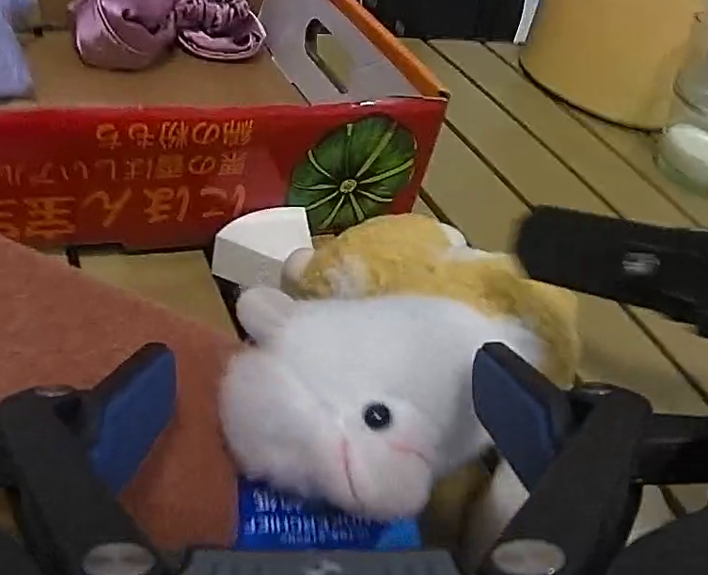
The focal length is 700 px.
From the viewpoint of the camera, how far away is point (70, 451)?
0.276ft

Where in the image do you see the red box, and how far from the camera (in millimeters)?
(48, 159), 229 millimeters

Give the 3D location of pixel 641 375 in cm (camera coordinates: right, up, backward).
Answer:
(12.5, -4.1, -28.8)

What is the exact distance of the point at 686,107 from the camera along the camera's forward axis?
1.376 ft

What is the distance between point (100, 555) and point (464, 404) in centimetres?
11.3

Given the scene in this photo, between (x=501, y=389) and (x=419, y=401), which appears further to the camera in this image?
(x=419, y=401)

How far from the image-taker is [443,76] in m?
0.480

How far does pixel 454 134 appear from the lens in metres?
0.420

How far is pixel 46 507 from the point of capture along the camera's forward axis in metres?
0.071

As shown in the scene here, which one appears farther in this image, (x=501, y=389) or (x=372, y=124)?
(x=372, y=124)

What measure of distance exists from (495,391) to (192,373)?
88 millimetres

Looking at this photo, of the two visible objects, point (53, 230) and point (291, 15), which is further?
point (291, 15)

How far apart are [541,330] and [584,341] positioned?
11.8cm

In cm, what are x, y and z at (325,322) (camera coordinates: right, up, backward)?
(-0.7, -0.8, -17.1)

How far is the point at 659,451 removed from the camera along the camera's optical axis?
0.306 ft

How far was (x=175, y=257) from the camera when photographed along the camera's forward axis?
28.4cm

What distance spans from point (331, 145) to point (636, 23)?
295 mm

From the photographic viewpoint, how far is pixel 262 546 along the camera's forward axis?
0.173 meters
